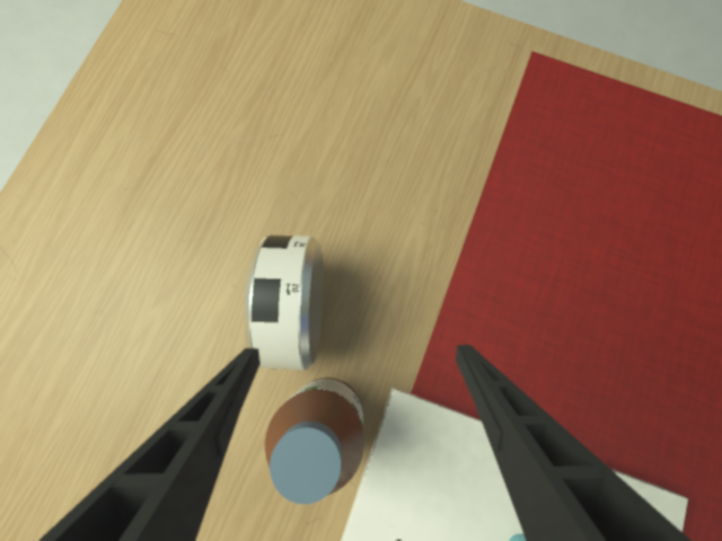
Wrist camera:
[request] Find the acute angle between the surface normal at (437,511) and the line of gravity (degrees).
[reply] 0
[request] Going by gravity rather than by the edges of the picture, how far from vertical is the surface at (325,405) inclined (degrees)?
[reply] 30
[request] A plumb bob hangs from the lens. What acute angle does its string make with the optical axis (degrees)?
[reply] 11
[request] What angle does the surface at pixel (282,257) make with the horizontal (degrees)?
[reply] 30
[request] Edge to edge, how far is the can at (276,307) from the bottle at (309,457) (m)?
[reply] 0.009
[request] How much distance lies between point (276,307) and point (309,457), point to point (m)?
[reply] 0.075
